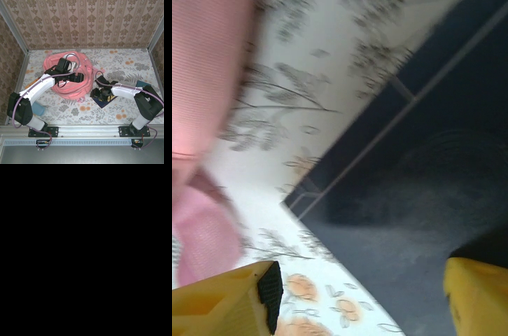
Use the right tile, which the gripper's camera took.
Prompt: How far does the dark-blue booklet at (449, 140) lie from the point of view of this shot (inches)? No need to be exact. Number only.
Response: 3

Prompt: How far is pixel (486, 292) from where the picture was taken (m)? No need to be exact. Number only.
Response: 0.06

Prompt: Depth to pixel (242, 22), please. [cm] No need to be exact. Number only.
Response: 9

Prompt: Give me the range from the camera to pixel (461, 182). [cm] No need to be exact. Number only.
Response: 8

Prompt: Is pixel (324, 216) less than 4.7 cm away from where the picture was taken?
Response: no

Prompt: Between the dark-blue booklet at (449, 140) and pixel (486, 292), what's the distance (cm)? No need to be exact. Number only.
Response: 4

